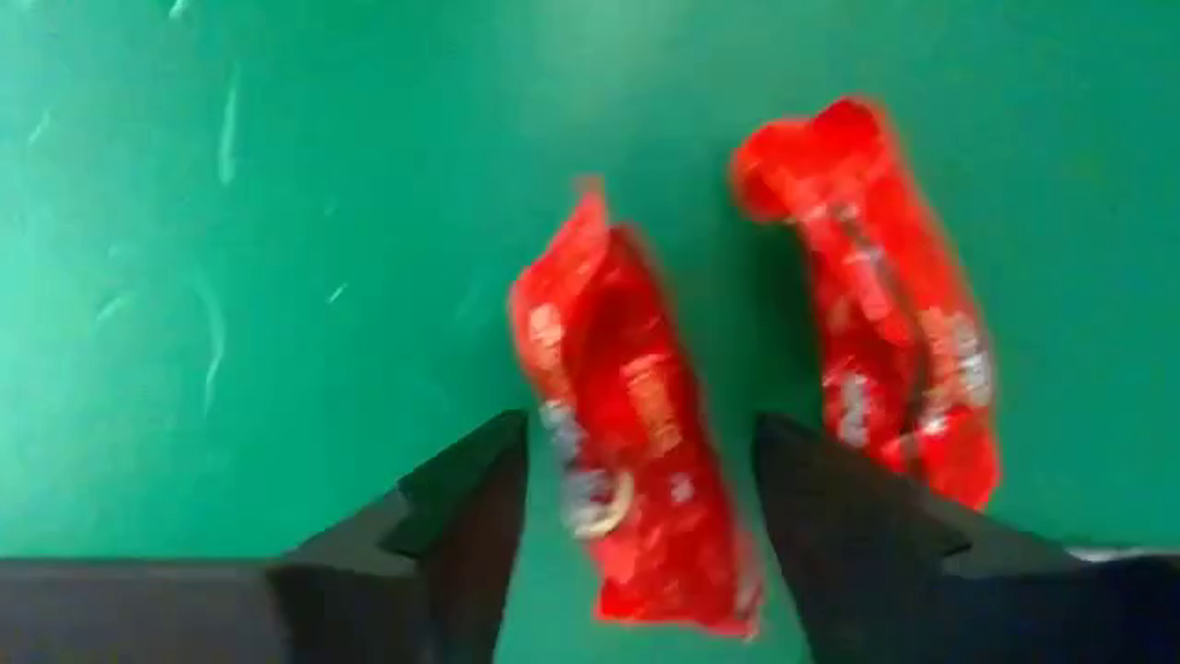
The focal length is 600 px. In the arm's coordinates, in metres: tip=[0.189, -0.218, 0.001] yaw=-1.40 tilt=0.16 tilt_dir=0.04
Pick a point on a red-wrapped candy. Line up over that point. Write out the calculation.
Red-wrapped candy: pixel (627, 443)
Where the gripper would land: (648, 441)
Offset right in the image ~ -0.005 m
Offset up in the image ~ 0.005 m
Image right, in the arm's axes = (cos(yaw), sin(yaw)) = (cos(-1.40), sin(-1.40)) = (0.170, -0.985)
Image up, in the arm's axes = (-sin(yaw), cos(yaw)) = (0.985, 0.170)
Move = offset right * image right + offset up * image up = -0.005 * (0.170, -0.985) + 0.005 * (0.985, 0.170) = (0.004, 0.006) m
New position = tip + move = (0.189, -0.218) + (0.004, 0.006) = (0.193, -0.212) m
Length of the move = sqrt(0.004**2 + 0.006**2) = 0.007 m
Already lined up (within 0.02 m)? 0.007 < 0.02, so yes
